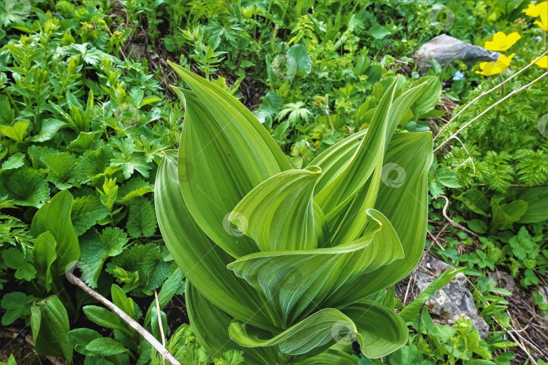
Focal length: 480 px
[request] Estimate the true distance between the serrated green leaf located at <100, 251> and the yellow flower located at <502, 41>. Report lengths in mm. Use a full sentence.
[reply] Measured in 3D, the distance from the serrated green leaf located at <100, 251> to the yellow flower located at <502, 41> is 484 mm.
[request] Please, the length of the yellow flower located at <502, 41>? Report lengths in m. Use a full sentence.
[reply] In the real world, the longest dimension of the yellow flower located at <502, 41> is about 0.044 m.
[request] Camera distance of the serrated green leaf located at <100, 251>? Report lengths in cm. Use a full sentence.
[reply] In this image, the depth of the serrated green leaf located at <100, 251> is roughly 40.1 cm.
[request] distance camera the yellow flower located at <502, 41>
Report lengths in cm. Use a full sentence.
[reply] In this image, the depth of the yellow flower located at <502, 41> is roughly 54.7 cm.
